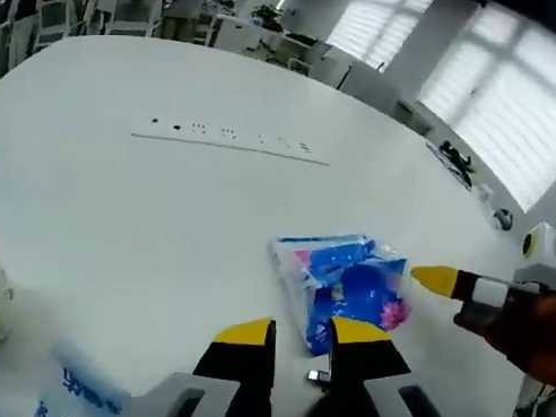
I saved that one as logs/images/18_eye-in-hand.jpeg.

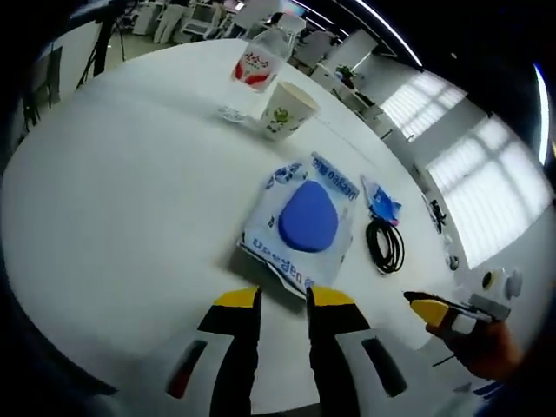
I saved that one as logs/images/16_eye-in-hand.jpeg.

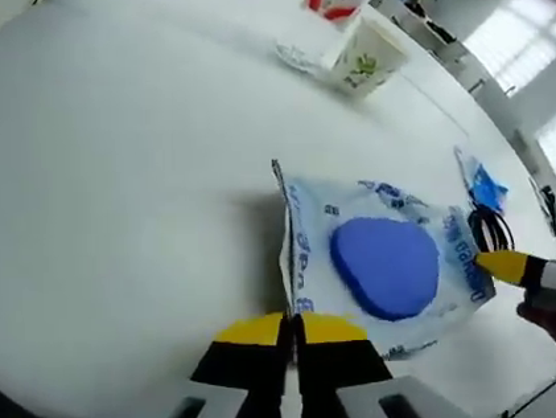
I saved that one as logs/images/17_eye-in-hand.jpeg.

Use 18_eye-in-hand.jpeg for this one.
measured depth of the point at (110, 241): 15.7 centimeters
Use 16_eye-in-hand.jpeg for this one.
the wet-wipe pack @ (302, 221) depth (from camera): 20.5 centimeters
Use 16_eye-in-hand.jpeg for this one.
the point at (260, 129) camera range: 26.4 centimeters
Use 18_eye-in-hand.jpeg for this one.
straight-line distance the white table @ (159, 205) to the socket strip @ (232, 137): 16.3 centimeters
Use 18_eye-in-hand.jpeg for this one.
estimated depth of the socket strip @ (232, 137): 32.4 centimeters
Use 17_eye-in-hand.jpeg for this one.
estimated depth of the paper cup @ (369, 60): 24.7 centimeters
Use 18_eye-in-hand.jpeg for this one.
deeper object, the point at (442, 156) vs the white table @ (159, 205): The point at (442, 156)
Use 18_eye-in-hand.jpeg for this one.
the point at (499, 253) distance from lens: 58.5 centimeters
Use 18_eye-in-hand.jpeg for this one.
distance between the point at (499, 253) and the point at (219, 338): 98.0 centimeters
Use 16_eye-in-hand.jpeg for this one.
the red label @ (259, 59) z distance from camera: 16.4 centimeters
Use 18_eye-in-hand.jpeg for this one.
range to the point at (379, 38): 274.1 centimeters
